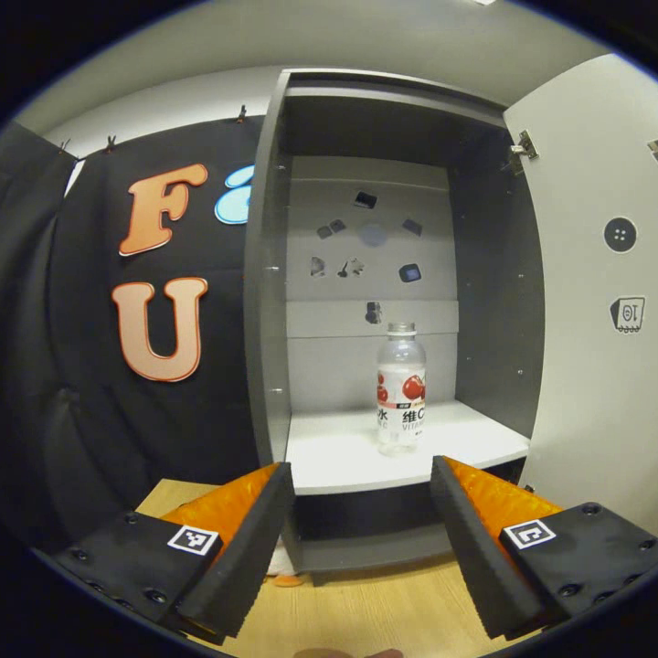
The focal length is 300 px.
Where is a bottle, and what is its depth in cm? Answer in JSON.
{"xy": [400, 388], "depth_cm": 35.9}
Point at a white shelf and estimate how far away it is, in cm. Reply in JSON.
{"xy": [339, 453], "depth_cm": 39.0}
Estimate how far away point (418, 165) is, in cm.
58.2
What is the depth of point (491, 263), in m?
0.480
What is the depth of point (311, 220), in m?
0.555
